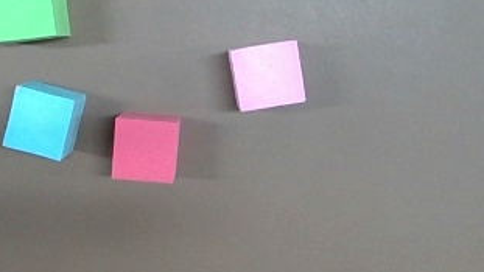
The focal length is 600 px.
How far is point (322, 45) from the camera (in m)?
0.617
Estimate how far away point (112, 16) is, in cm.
61.8
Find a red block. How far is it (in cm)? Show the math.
Location: (147, 140)
Opposite edges: (143, 181), (148, 116)
Size in the image = sqrt((148 - 143)^2 + (181 - 116)^2) = 65 px
Actual size: about 6.3 cm
Depth = focal length * actual size / size in the image = 600 * 6.3 / 65 = 58.2 cm
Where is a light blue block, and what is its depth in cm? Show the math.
Location: (47, 112)
Opposite edges: (35, 155), (53, 85)
Size in the image = sqrt((53 - 35)^2 + (155 - 85)^2) = 72 px
Actual size: about 7.0 cm
Depth = focal length * actual size / size in the image = 600 * 7.0 / 72 = 58.3 cm
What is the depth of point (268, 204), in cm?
64.0
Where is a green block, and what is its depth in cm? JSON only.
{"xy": [27, 3], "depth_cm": 55.7}
